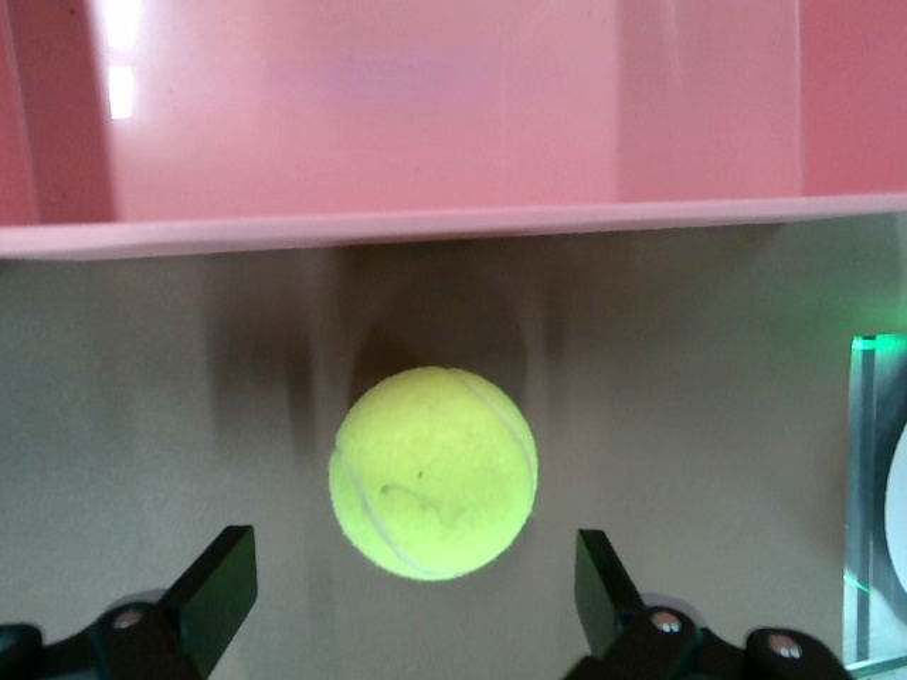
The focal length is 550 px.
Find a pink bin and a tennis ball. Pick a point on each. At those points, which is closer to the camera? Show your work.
Pink bin: at (172, 126), depth ≈ 17.9 cm
Tennis ball: at (432, 473), depth ≈ 14.7 cm
Depths: 14.7 < 17.9
Closer to the camera: tennis ball
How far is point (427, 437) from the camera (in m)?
0.149
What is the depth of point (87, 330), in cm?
17.7
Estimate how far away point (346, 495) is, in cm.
15.6
